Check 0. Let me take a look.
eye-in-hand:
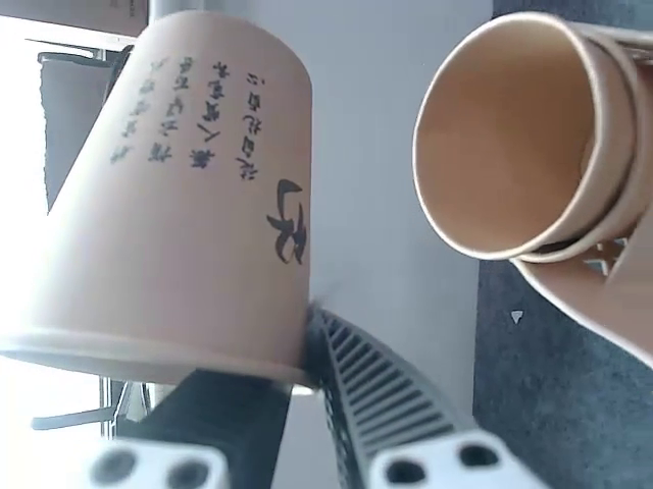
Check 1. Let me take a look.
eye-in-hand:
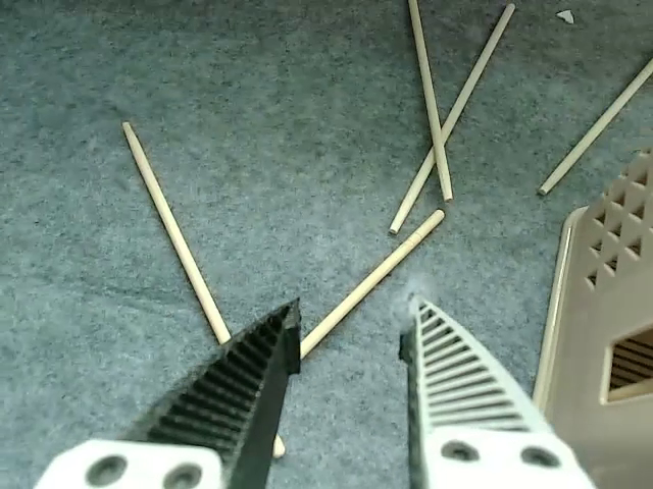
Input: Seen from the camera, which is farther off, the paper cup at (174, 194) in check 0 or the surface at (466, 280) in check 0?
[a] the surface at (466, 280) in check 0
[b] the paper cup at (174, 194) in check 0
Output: [a] the surface at (466, 280) in check 0
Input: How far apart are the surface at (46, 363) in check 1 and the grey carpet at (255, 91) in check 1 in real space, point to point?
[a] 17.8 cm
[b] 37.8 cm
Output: [a] 17.8 cm
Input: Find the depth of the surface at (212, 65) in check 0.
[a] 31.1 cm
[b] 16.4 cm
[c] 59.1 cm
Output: [b] 16.4 cm
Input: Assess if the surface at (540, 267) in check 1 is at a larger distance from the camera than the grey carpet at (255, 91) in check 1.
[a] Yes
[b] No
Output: [b] No
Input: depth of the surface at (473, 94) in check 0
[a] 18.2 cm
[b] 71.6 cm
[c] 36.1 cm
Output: [a] 18.2 cm
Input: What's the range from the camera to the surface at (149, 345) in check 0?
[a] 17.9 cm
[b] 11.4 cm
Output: [b] 11.4 cm
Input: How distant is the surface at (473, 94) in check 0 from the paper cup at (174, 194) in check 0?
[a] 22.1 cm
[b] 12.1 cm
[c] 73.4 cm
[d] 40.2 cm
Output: [b] 12.1 cm
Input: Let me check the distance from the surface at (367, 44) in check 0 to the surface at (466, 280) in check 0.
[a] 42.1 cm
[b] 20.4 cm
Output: [b] 20.4 cm
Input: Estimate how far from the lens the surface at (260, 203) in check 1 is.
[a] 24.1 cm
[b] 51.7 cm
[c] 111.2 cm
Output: [a] 24.1 cm
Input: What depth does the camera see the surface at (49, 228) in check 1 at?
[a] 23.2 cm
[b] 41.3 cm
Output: [a] 23.2 cm
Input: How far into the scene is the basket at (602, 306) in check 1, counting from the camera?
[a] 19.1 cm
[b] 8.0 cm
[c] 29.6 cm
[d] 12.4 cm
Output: [a] 19.1 cm
